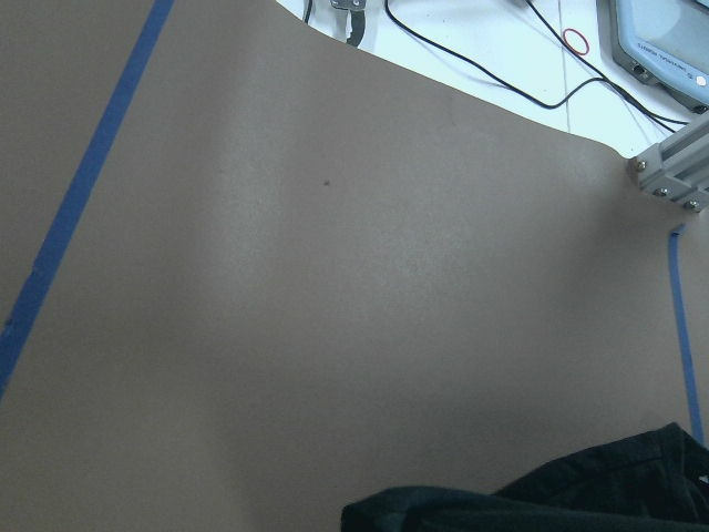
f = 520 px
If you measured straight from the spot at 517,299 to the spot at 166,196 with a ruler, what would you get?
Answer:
Measured point to point, the spot at 517,299 and the spot at 166,196 are 21.6 cm apart.
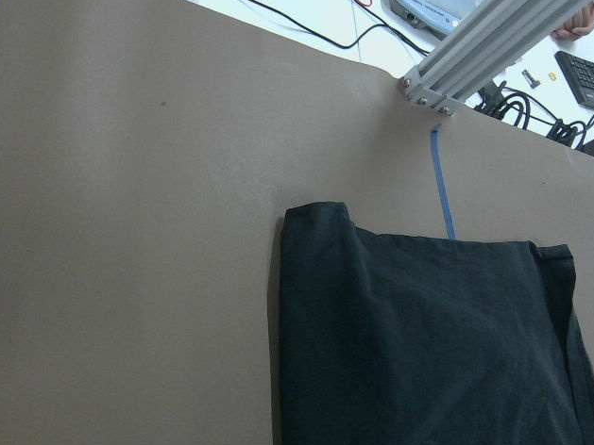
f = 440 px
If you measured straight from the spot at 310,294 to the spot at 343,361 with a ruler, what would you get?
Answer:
Measured point to point, the spot at 310,294 and the spot at 343,361 are 5.0 cm apart.
